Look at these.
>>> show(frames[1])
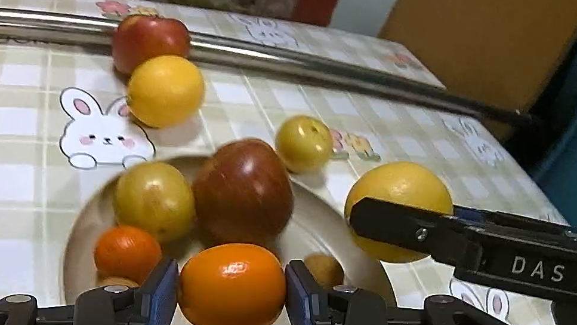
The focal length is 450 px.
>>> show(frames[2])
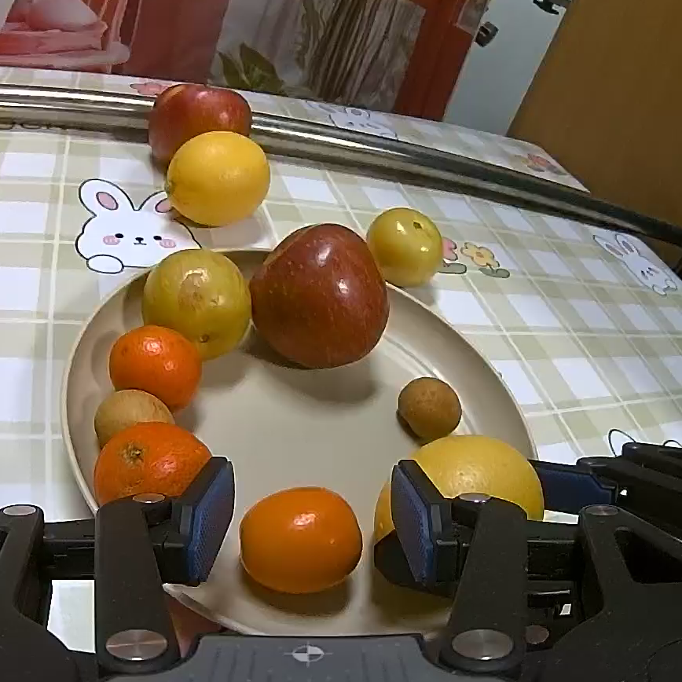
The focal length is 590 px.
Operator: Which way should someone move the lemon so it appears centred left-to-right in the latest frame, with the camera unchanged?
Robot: Right.
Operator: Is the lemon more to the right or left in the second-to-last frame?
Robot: Left.
